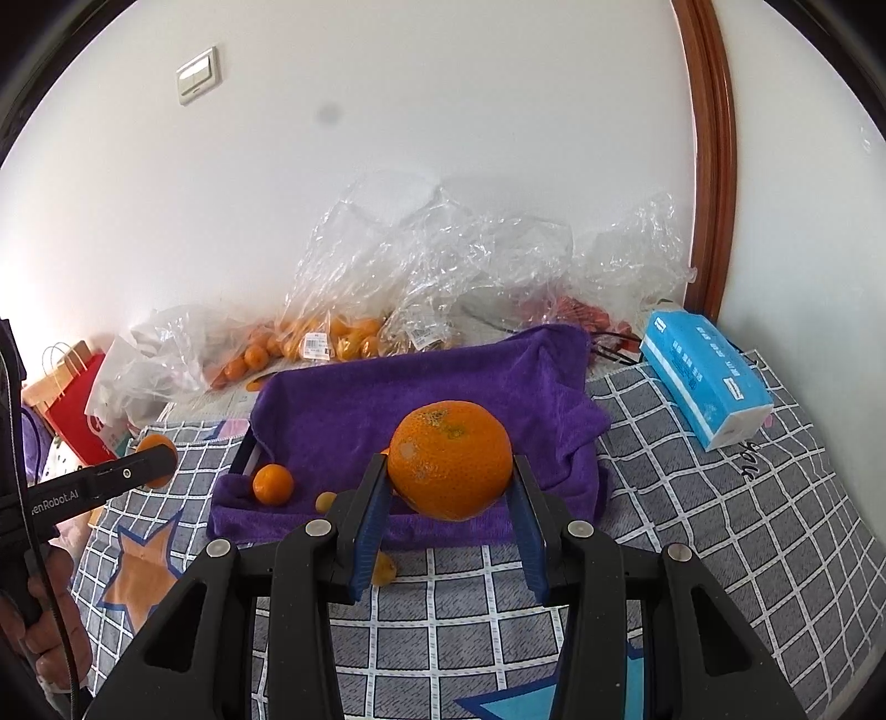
Q1. Suppose a depth-based mist overlay is applied to the picture. Which of the bigger orange located at (450, 460) or the blue tissue pack would be hidden more by the mist?
(A) the bigger orange (B) the blue tissue pack
A1. B

Q2. For an observer way out past the blue tissue pack and the bigger orange located at (450, 460), facing the camera, which would be the background object, the blue tissue pack or the bigger orange located at (450, 460)?
(A) the blue tissue pack (B) the bigger orange
A2. B

Q3. In a left-right flipped copy of this picture, which side would the blue tissue pack be on relative to the bigger orange located at (450, 460), left or right?
(A) right (B) left
A3. B

Q4. Would denying that the blue tissue pack is to the right of the bigger orange located at (450, 460) be a mistake?
(A) yes (B) no
A4. A

